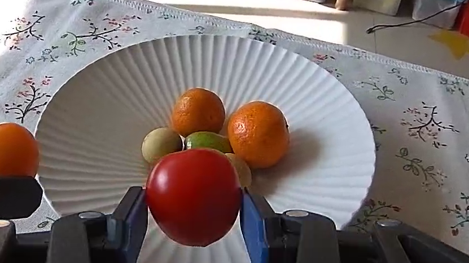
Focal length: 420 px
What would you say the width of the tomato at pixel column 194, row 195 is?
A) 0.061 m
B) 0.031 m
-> B)
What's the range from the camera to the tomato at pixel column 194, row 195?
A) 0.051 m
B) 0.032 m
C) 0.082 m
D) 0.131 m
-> D)
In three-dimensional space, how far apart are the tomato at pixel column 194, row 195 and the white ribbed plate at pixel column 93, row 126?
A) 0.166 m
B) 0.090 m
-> A)
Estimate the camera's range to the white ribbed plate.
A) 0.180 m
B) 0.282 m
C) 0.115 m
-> B)
